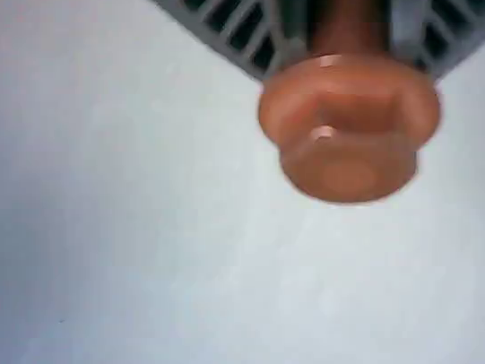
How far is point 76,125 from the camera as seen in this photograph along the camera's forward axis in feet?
0.822

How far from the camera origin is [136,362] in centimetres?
23.6

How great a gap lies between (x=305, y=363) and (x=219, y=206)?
10.3cm

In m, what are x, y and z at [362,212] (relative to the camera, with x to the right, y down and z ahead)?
(0.072, 0.019, 0.248)

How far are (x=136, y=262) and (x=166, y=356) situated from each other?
56 millimetres

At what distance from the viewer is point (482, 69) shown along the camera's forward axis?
0.842 ft

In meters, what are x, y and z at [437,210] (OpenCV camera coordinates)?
(0.116, 0.017, 0.248)

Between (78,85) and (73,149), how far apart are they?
0.040 m

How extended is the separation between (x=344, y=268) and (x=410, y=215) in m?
0.051

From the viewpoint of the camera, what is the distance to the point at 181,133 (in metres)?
0.251

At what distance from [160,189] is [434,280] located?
0.562 ft

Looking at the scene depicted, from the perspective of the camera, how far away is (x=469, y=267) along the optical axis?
0.802ft

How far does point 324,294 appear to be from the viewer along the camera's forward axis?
9.53 inches

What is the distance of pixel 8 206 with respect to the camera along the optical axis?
0.244 metres

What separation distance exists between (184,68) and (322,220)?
12.6 centimetres

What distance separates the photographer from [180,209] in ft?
0.809

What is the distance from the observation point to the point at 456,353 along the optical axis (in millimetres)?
240

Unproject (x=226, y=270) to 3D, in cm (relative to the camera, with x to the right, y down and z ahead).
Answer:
(-1.0, 5.2, 24.3)
